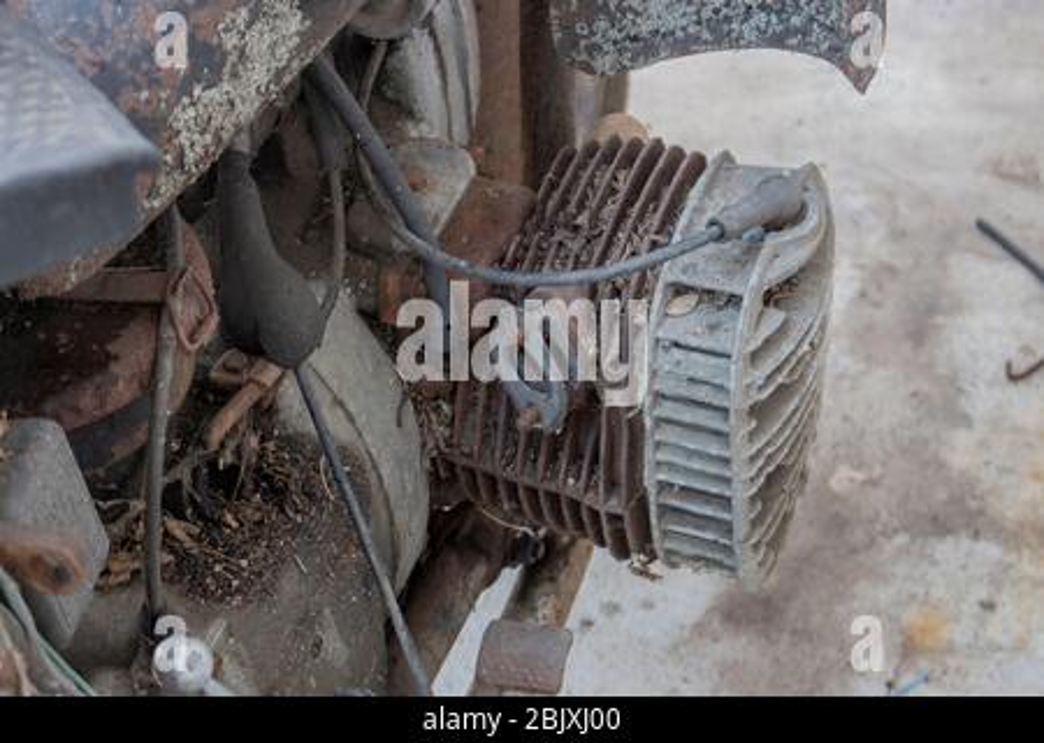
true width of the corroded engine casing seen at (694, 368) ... 14.4 cm.
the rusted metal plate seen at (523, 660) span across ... 3.6 cm.
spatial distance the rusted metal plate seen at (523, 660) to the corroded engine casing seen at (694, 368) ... 12.6 cm.
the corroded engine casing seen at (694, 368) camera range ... 78.9 cm.
